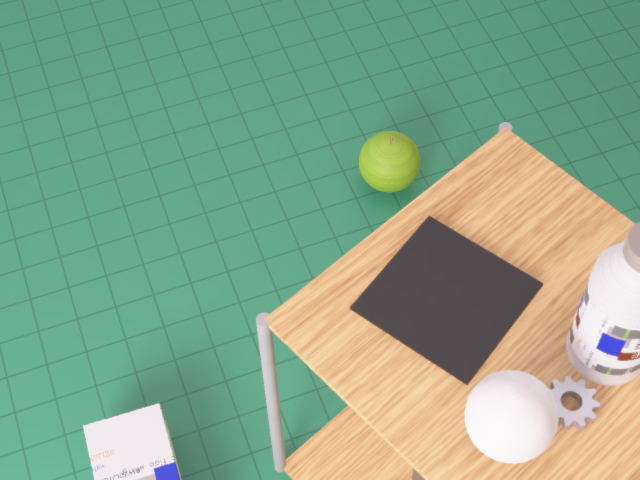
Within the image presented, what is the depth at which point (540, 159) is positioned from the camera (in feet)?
2.625

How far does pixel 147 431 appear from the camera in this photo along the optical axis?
2.956 feet

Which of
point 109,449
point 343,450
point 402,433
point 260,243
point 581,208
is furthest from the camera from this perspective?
point 260,243

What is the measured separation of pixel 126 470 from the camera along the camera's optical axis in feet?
2.893

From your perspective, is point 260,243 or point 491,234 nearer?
point 491,234

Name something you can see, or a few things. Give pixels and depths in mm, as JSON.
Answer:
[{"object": "gear", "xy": [581, 397], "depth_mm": 681}]

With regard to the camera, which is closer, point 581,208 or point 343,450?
point 581,208

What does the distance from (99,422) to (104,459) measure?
34 millimetres

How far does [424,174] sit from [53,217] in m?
0.393

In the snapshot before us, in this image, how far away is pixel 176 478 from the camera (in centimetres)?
87.7

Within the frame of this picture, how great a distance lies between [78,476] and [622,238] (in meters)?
0.517

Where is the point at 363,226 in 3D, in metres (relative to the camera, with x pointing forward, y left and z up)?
(1.092, -0.045, 0.014)

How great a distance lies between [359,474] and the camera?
3.075 ft

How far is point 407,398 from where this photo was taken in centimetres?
69.2

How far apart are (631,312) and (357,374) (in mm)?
184

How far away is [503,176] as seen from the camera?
792 mm

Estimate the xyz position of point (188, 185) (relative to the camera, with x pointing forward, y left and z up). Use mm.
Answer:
(1125, 140, 58)

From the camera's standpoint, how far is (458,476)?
0.661 meters
